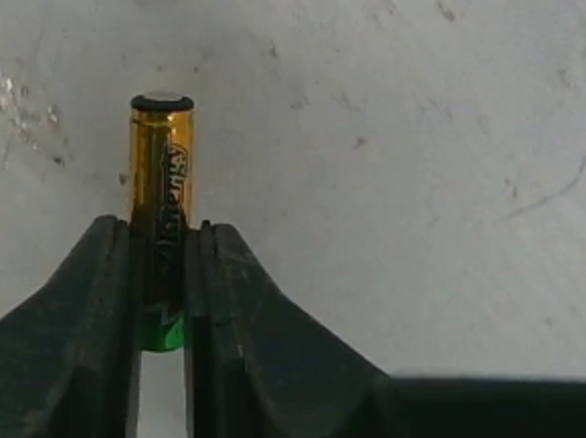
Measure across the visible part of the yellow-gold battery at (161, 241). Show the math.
Actual size ≈ 4.2 cm
Endpoints: (161, 93), (161, 350)
Size in pixels = 350 - 93 = 257 px
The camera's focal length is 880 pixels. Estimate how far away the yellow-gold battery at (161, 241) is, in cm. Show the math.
Distance from the camera = focal length * actual size / size in pixels = 880 * 4.2 / 257 = 14.4 cm
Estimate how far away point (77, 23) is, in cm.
15.7
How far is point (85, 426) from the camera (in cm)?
7.4
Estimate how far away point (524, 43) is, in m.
0.160
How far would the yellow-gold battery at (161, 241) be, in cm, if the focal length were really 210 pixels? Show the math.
Distance from the camera = focal length * actual size / size in pixels = 210 * 4.2 / 257 = 3.4 cm
